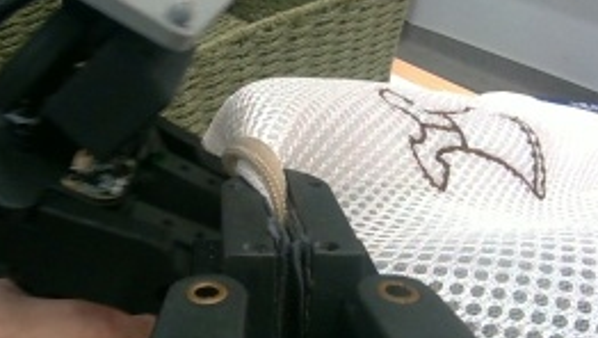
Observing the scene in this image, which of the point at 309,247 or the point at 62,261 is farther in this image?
the point at 62,261

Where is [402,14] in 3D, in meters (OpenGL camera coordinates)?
(0.091, 0.138, -0.468)

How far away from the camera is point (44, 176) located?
11.7 centimetres

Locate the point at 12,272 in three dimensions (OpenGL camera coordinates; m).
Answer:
(-0.074, -0.027, -0.119)

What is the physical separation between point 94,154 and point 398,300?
8.3 centimetres

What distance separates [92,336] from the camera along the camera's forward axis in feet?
0.463

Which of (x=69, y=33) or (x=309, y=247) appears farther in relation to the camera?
(x=69, y=33)

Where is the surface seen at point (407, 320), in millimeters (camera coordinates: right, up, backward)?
(14, -19, -65)

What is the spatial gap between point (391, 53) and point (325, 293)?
438mm

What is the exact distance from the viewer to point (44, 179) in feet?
0.382

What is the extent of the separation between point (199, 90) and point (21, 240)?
0.778ft

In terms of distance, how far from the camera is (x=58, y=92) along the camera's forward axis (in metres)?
0.111

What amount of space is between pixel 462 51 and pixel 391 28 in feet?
4.749

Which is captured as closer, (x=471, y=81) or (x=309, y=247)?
(x=309, y=247)

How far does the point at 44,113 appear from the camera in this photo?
0.112 metres

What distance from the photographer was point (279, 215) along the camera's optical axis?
0.093 m

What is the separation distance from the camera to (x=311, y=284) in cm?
7.6

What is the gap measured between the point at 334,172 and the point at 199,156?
0.158ft

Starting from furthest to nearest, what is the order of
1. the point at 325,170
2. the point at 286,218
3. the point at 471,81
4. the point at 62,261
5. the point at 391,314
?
the point at 471,81 > the point at 325,170 > the point at 62,261 > the point at 286,218 > the point at 391,314

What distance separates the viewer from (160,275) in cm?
12.7

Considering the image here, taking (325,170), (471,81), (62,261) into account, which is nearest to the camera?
(62,261)

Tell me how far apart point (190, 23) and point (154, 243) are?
56 millimetres

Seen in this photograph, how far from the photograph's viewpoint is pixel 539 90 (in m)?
1.638
